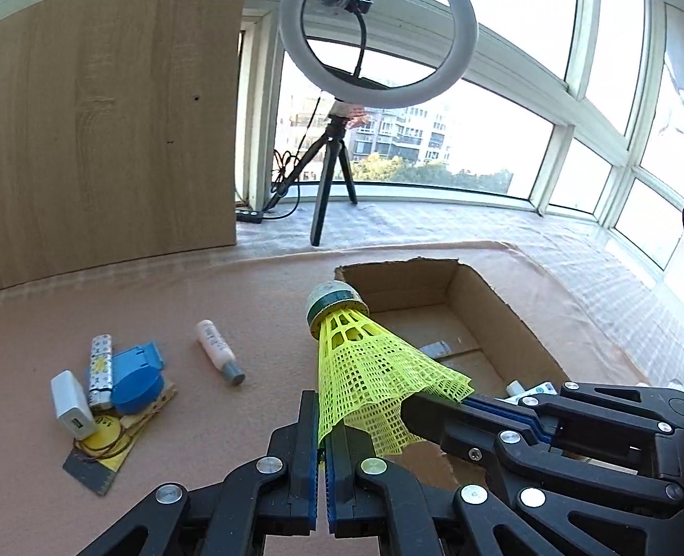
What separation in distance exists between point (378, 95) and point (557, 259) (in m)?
0.556

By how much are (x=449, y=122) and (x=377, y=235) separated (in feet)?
1.243

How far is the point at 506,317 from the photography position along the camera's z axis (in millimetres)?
313

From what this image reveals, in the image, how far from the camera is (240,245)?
0.441 m

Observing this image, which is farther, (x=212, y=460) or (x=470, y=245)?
(x=470, y=245)

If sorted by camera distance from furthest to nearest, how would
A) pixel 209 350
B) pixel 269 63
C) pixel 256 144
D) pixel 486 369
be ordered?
pixel 256 144
pixel 269 63
pixel 486 369
pixel 209 350

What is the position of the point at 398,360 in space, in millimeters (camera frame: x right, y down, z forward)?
(21, 29, 113)

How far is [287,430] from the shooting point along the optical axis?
3.59 inches

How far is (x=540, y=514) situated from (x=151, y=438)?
255 millimetres

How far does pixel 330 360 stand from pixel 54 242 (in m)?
0.432

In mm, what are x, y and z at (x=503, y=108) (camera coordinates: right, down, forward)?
(426, -454, 690)

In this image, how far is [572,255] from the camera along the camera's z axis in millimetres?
705

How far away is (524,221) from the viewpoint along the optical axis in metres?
0.807

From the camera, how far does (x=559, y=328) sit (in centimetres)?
41.2

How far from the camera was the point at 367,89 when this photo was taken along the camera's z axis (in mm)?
407

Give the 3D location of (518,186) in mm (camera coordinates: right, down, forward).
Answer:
(561, -302, 895)

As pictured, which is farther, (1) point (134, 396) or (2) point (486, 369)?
(2) point (486, 369)

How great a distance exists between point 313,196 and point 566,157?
852mm

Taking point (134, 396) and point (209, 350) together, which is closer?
point (134, 396)

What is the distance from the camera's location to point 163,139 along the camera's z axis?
0.335 m

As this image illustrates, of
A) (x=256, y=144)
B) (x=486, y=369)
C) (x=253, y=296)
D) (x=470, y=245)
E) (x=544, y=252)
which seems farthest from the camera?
(x=544, y=252)

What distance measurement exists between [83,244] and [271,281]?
10.59 inches

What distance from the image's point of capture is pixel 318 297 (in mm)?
143
